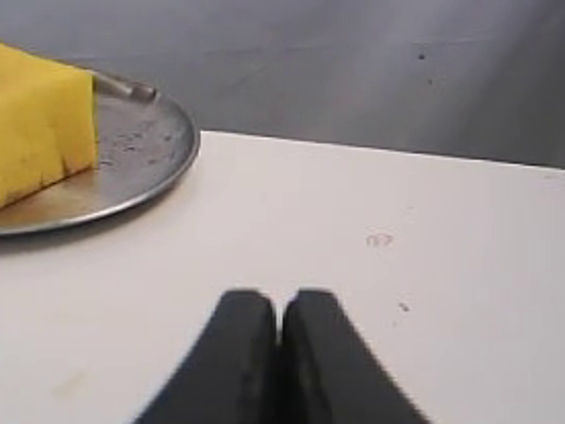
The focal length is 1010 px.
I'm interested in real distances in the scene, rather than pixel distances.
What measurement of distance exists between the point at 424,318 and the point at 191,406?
18.16 inches

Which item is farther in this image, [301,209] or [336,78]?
[336,78]

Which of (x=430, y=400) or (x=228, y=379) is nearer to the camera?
(x=228, y=379)

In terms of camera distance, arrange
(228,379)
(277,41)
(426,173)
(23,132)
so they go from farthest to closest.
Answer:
(277,41) → (426,173) → (23,132) → (228,379)

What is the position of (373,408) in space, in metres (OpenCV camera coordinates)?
(0.008, 0.017, 0.089)

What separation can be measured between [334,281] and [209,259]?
0.072 metres

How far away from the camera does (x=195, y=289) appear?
0.544 metres

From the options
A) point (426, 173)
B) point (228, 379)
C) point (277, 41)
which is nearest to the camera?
point (228, 379)

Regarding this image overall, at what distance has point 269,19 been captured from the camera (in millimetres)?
1275

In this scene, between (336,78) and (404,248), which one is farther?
(336,78)

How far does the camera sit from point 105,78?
76.2 cm

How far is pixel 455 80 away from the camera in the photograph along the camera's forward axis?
1.304 m

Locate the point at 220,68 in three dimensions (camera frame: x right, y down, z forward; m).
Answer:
(-0.081, -0.186, 1.299)

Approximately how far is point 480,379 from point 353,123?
0.850 m

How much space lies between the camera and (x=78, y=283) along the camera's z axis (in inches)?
21.21

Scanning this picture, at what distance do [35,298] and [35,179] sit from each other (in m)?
0.106

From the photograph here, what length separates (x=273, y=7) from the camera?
127.0 cm

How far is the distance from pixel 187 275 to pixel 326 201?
12.8 centimetres

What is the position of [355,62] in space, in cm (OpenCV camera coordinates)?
(9.4, -19.3, 129.5)

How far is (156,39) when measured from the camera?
4.222ft

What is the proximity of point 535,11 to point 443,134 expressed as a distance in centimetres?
19.6

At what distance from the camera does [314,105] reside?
1316 millimetres

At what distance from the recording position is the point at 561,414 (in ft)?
1.577
